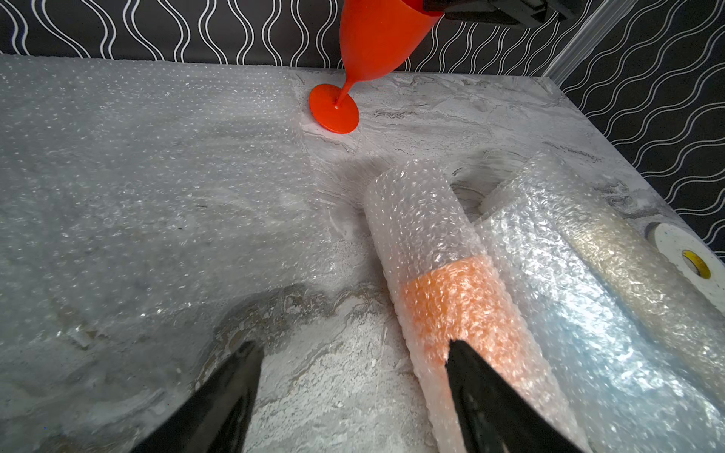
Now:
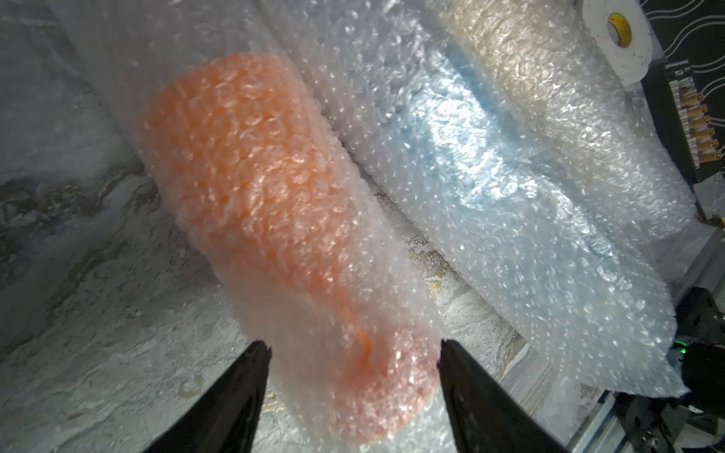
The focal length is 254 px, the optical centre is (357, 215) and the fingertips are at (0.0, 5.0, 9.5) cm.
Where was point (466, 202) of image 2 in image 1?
[617, 384]
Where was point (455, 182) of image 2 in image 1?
[606, 364]
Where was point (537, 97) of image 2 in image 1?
[651, 311]
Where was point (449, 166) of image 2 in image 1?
[601, 350]
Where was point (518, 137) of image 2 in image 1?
[653, 341]
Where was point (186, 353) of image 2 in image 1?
out of view
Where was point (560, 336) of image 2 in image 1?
out of view
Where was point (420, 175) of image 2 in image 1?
[574, 351]
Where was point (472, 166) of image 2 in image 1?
[620, 355]
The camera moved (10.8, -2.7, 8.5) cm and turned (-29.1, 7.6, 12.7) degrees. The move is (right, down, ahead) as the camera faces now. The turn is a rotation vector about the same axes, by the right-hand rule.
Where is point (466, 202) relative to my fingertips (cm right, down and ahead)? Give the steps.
In image 1: (617, 384)
Lens distortion: small
With the camera's turn undone = (617, 384) rotated by (29.1, -7.6, -12.7) degrees = (543, 185)
Parallax in x = 543 - 466 = 77 px
Pixels from centre = 543 - 357 = 186 px
Depth = (focal length · move right - pixels from centre · move ahead) / parallax = (254 · 10.8 - 186 · 8.5) / 77 = (2743.2 - 1581) / 77 = 1162.2 / 77 = 15.1 cm
Right of the camera = (x - centre x) · depth / focal length = (466 - 357) · 15.1 / 254 = 6.5 cm
Down from the camera = (y - centre y) · depth / focal length = (202 - 215) · 15.1 / 254 = -0.8 cm
From the fingertips = (right, down, depth) - fingertips = (6.5, -0.8, 15.1) - (0.0, 5.0, 9.5) = (6.5, -5.8, 5.6) cm
Between the fingers? no
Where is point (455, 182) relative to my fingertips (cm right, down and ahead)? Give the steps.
In image 1: (606, 364)
Lens distortion: small
With the camera's turn undone = (606, 364) rotated by (29.1, -7.6, -12.7) degrees = (538, 172)
Parallax in x = 538 - 455 = 83 px
Pixels from centre = 538 - 357 = 181 px
Depth = (focal length · move right - pixels from centre · move ahead) / parallax = (254 · 10.8 - 181 · 8.5) / 83 = (2743.2 - 1538.5) / 83 = 1204.7 / 83 = 14.5 cm
Right of the camera = (x - centre x) · depth / focal length = (455 - 357) · 14.5 / 254 = 5.6 cm
Down from the camera = (y - centre y) · depth / focal length = (182 - 215) · 14.5 / 254 = -1.9 cm
From the fingertips = (right, down, depth) - fingertips = (5.6, -1.9, 14.5) - (0.0, 5.0, 9.5) = (5.6, -6.9, 5.0) cm
Between the fingers? no
